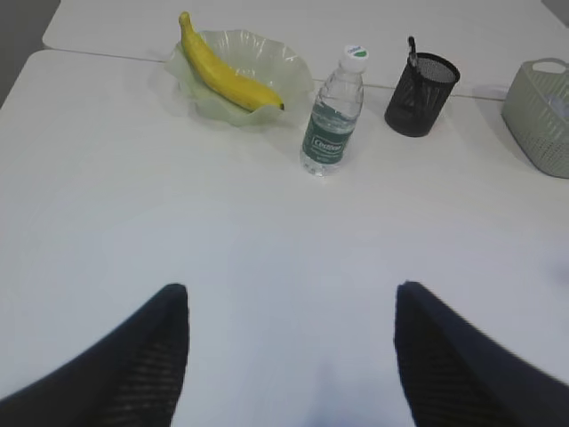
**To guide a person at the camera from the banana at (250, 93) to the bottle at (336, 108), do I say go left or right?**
right

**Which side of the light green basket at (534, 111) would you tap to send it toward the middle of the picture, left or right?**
right

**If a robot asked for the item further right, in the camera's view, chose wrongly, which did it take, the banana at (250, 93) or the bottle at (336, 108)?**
the banana

